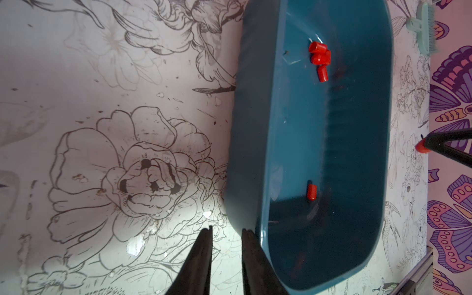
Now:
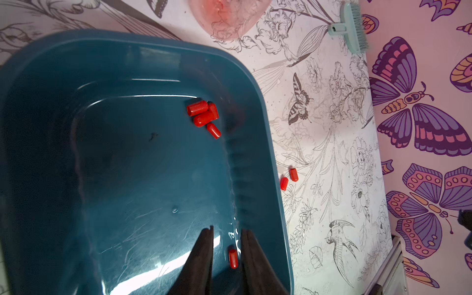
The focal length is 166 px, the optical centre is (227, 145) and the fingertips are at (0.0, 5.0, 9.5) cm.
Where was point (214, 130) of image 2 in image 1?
[324, 73]
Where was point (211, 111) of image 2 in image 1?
[327, 56]
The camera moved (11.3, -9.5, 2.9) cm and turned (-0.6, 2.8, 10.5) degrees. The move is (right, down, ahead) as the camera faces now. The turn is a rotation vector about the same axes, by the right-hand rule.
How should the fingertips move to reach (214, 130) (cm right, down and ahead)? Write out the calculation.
Match in image 1: (324, 73)
Lens distortion: small
With the camera's turn undone = (324, 73) rotated by (0.6, -2.8, -10.5) degrees = (299, 57)
Disparity in x = 299 - 214 = 85 px
Pixels from centre = 299 - 227 = 72 px
Depth = (focal length · move right - pixels from centre · move ahead) / disparity = (166 · 11.3 - 72 · 2.9) / 85 = (1875.8 - 208.8) / 85 = 1667 / 85 = 19.6 cm
Right of the camera ≈ -1.5 cm
Down from the camera ≈ -1.6 cm
From the fingertips = (right, down, depth) - fingertips = (-1.5, -1.6, 19.6) - (0.0, 5.0, 9.5) = (-1.5, -6.6, 10.1) cm
Between the fingers? no
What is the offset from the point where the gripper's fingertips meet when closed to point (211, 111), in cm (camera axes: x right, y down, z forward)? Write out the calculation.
Match in image 1: (327, 56)
Lens distortion: small
With the camera's turn undone = (327, 56) rotated by (0.6, -2.8, -10.5) degrees = (299, 40)
Disparity in x = 299 - 211 = 88 px
Pixels from centre = 299 - 227 = 72 px
Depth = (focal length · move right - pixels from centre · move ahead) / disparity = (166 · 11.3 - 72 · 2.9) / 88 = (1875.8 - 208.8) / 88 = 1667 / 88 = 18.9 cm
Right of the camera ≈ -1.8 cm
Down from the camera ≈ -3.6 cm
From the fingertips = (right, down, depth) - fingertips = (-1.8, -3.6, 18.9) - (0.0, 5.0, 9.5) = (-1.8, -8.6, 9.4) cm
Between the fingers? no
